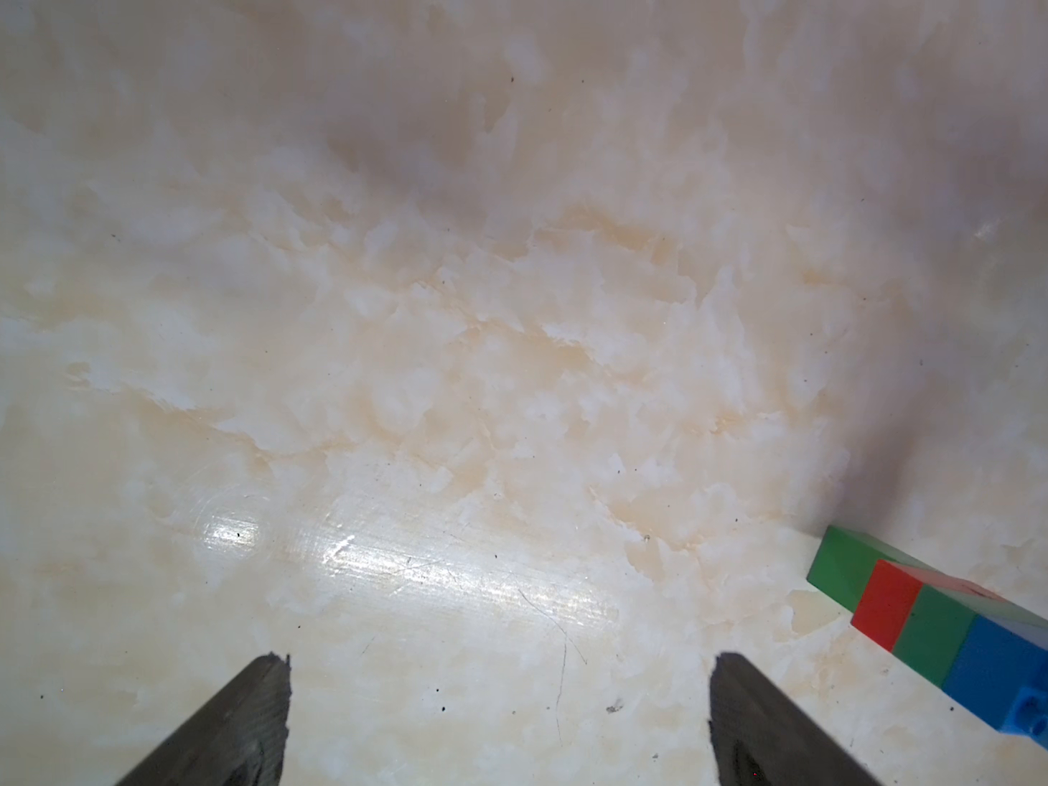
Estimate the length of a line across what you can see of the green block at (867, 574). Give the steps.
True size ≈ 3.4 cm
Opposite edges: (850, 610), (883, 543)
Size in pixels = √((883 - 850)² + (610 - 543)²) = 75 px
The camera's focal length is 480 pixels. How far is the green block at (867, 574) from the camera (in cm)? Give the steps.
Distance = focal length × true size / size in pixels = 480 × 3.4 / 75 = 21.8 cm
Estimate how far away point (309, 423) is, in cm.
18.5
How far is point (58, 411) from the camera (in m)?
0.17
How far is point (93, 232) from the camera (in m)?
0.16
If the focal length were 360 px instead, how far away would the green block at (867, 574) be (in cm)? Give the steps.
Distance = focal length × true size / size in pixels = 360 × 3.4 / 75 = 16.3 cm
